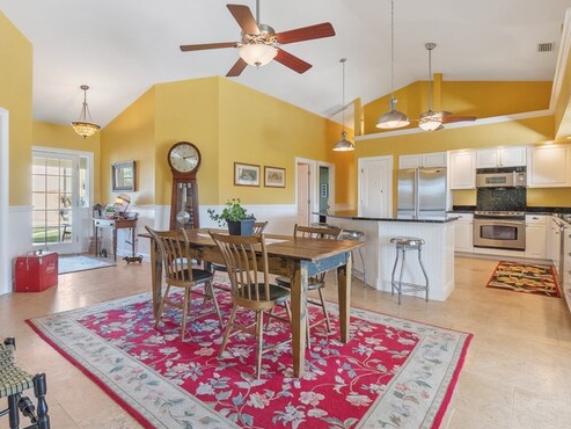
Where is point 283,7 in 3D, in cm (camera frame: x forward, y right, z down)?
(432, -4, -272)

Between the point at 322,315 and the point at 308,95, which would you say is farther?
the point at 308,95

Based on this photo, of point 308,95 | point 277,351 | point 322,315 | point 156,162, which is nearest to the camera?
point 277,351

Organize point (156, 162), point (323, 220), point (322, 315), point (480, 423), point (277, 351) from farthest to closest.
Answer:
point (323, 220) → point (156, 162) → point (322, 315) → point (277, 351) → point (480, 423)

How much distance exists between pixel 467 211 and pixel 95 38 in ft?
23.3

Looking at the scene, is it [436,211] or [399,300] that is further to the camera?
[436,211]

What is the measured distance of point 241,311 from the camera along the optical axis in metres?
3.31

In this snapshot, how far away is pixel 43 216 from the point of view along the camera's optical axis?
6.10 m

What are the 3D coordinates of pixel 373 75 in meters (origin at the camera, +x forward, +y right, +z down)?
(6.97, 1.79, -2.86)

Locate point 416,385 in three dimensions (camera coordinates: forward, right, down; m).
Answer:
(2.13, 0.80, 1.06)

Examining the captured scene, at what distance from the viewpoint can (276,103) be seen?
665 centimetres

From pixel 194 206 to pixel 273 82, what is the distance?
2.76m

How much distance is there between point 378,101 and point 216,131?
459cm

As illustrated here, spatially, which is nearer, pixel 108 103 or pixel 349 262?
pixel 349 262

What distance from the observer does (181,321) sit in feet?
9.60

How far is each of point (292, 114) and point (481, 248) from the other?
4.56 meters

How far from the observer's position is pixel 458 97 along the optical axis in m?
7.37

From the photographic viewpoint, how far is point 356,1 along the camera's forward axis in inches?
174

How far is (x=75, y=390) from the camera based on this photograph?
6.28 ft

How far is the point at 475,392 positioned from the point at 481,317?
1515 millimetres

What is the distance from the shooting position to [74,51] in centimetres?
443

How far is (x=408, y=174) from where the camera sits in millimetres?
7296

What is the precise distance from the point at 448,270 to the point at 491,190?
3.70 metres
